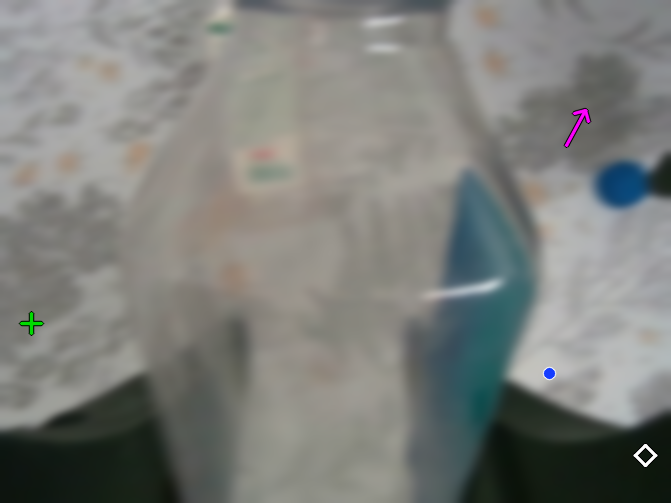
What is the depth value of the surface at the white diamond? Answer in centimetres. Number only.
4.0

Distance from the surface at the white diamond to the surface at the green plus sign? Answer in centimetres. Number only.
35.6

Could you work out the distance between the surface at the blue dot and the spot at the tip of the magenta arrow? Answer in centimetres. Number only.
18.4

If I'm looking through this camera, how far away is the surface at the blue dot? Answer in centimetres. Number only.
33.2

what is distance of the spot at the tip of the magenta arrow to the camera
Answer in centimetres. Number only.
36.2

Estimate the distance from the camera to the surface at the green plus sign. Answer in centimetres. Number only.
31.9

